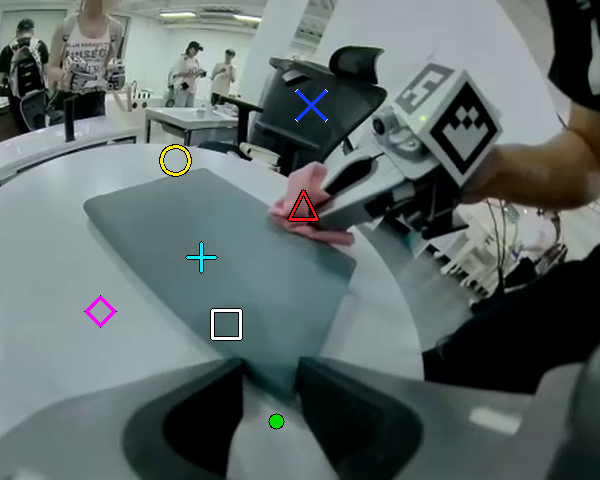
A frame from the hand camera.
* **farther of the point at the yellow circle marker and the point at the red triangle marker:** The point at the yellow circle marker.
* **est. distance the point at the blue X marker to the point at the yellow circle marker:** 42.5 in.
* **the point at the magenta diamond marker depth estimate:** 3.2 in.
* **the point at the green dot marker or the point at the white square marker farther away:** The point at the white square marker.
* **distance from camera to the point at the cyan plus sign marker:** 5.5 in.
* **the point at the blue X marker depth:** 42.4 in.
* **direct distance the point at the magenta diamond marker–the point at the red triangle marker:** 7.0 in.
